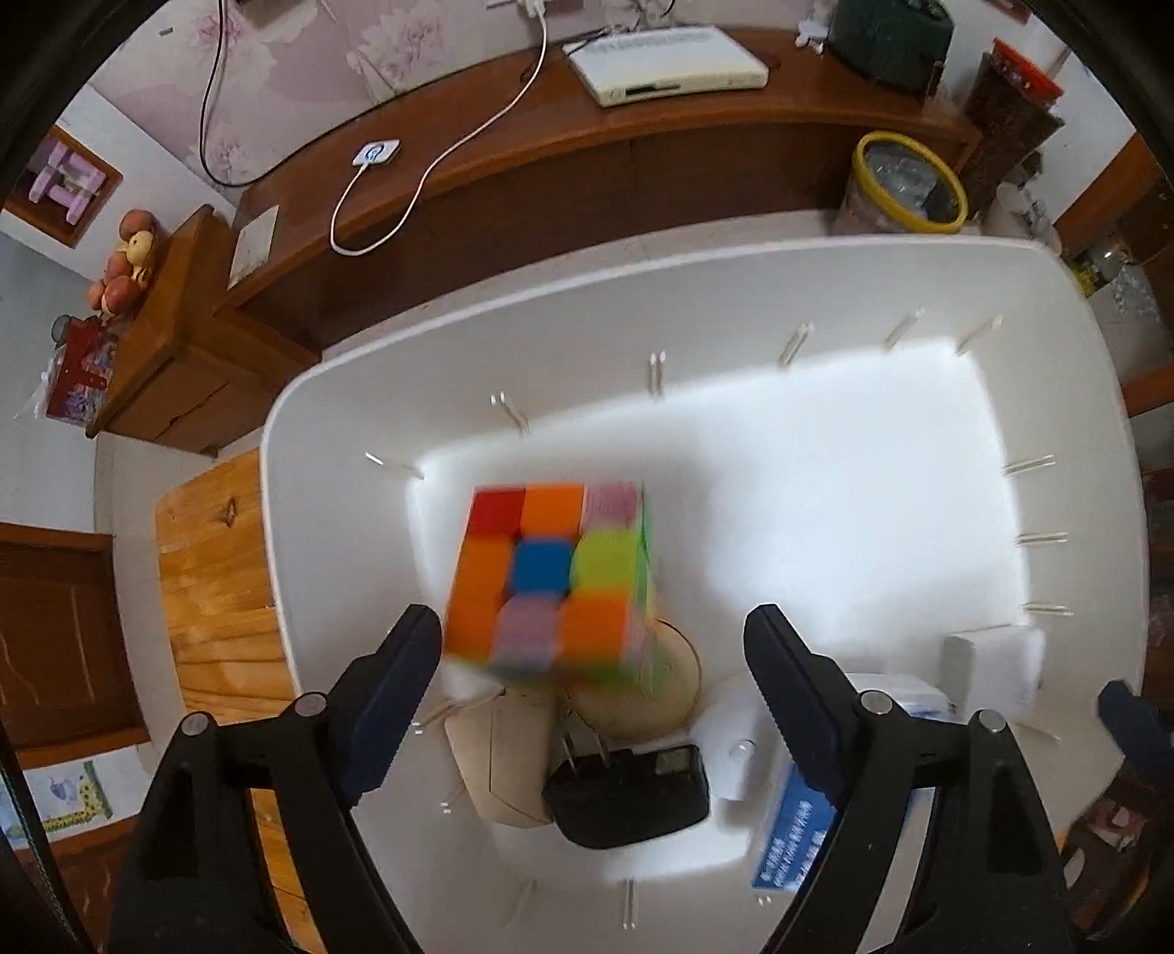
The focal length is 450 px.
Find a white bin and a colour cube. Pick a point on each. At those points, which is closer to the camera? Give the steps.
White bin: pixel (845, 488), depth: about 16.2 cm
Colour cube: pixel (552, 591), depth: about 10.8 cm
Depths: 10.8 < 16.2
Answer: colour cube
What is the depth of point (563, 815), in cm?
12.7
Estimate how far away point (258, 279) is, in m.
0.583
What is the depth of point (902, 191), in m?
0.544
